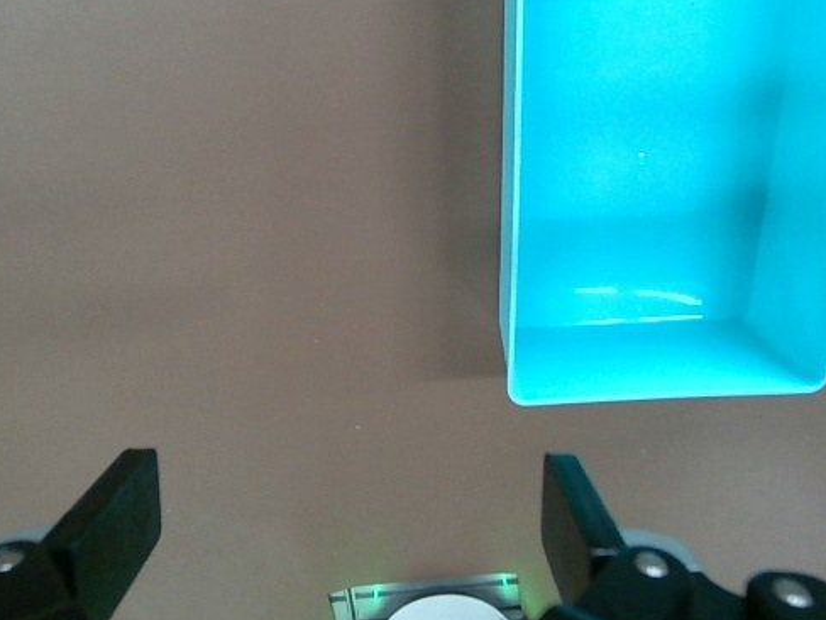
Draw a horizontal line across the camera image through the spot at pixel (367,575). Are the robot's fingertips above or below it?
above
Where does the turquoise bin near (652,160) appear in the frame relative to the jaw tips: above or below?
above
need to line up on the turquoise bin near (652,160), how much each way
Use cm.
right 21.8 cm; up 7.3 cm
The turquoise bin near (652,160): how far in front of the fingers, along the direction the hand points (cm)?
37.2 cm
